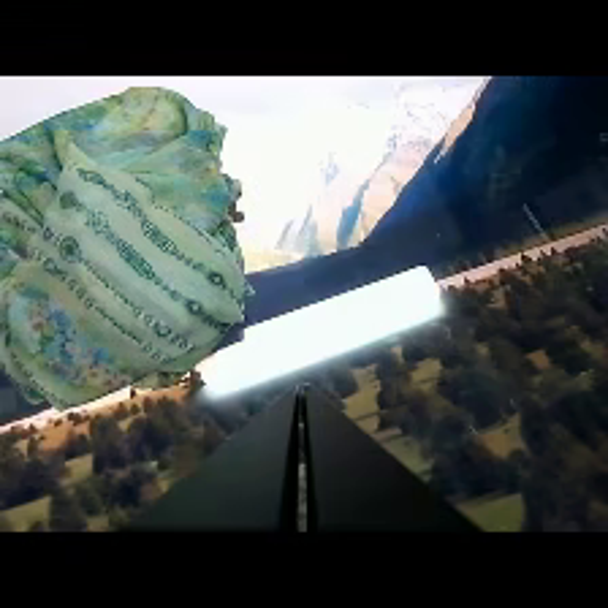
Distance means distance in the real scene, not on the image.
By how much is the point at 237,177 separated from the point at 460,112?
0.264 m

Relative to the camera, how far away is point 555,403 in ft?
1.894

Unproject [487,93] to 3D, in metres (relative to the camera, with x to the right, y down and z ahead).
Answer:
(0.232, -0.253, 0.745)

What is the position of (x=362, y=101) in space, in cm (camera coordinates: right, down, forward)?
(8.8, -24.1, 73.8)

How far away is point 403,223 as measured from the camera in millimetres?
674

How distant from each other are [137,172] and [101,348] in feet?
0.643

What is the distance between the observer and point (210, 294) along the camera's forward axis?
588 millimetres

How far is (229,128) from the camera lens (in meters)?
0.717

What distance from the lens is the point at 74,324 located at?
0.548m

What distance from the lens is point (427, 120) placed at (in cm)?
72.9

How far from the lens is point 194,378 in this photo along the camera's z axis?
59.0cm

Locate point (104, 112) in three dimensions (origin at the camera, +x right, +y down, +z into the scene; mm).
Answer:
(-198, -222, 717)

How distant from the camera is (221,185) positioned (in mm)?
661

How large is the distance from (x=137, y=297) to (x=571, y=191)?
46.8 centimetres

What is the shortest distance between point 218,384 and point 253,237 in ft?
0.534

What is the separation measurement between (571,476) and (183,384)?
34.3 centimetres

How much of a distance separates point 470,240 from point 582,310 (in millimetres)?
126

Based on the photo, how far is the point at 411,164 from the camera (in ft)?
2.311
